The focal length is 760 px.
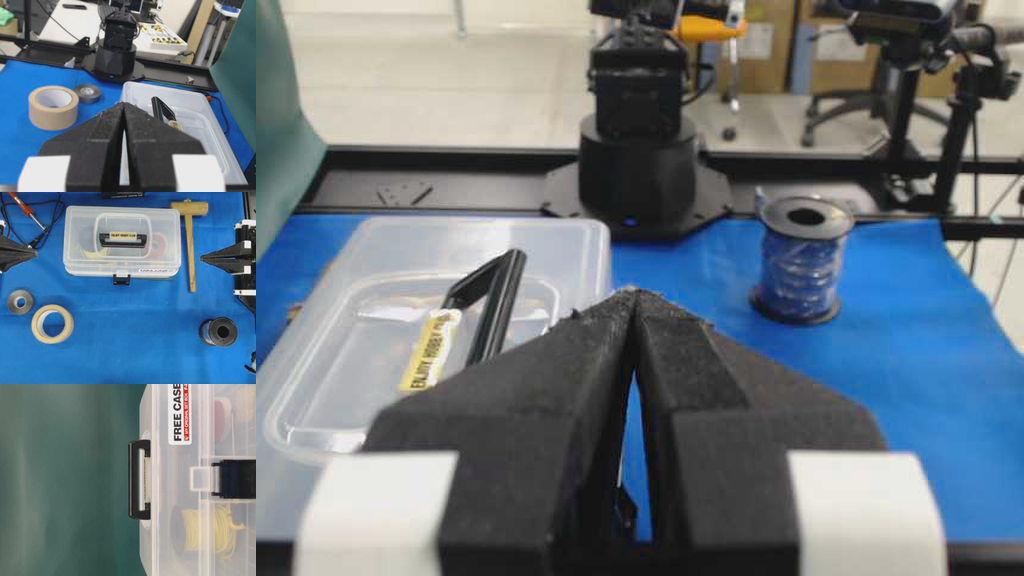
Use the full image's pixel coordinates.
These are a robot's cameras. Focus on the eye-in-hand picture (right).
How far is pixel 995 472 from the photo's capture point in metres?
0.087

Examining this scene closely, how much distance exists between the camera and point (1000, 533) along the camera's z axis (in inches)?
3.38

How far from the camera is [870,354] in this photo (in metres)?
0.119

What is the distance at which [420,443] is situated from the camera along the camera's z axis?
62 millimetres

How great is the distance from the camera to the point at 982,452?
3.47 inches

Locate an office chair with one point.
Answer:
[878,104]

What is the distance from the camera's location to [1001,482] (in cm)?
8.7
